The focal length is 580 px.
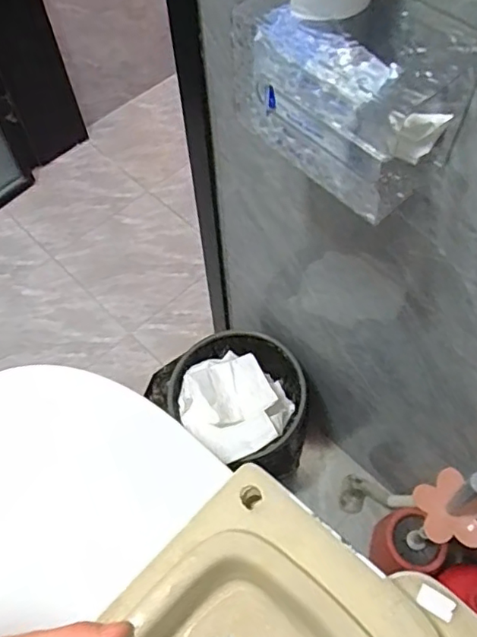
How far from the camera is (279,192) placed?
72.7cm

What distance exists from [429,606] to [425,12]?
0.416 m

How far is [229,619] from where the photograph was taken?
1.154ft

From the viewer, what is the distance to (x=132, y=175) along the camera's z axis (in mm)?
1633

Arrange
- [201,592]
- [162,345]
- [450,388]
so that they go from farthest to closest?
[162,345]
[450,388]
[201,592]

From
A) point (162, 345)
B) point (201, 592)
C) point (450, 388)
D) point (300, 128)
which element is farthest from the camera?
point (162, 345)

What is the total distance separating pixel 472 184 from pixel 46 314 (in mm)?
1113

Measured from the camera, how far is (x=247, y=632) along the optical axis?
34.9 centimetres

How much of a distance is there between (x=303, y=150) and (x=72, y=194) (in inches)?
47.88

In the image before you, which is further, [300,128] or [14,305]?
[14,305]

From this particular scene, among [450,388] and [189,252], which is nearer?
[450,388]

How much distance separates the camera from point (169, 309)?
4.483ft

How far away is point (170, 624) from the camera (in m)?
0.343

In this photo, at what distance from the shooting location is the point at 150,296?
138.1 cm

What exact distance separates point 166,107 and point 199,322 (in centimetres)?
80.4

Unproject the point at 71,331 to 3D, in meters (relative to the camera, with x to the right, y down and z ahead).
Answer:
(-0.394, 0.032, 1.365)

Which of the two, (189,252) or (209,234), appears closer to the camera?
(209,234)

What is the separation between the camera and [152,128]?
5.653ft

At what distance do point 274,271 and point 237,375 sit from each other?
188 millimetres

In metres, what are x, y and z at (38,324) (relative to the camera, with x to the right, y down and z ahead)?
(-0.475, 0.014, 1.380)

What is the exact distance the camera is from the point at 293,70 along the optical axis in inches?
17.32

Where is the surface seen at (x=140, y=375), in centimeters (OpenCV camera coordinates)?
(-21.8, 12.7, 127.9)

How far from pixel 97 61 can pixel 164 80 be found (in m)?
0.234
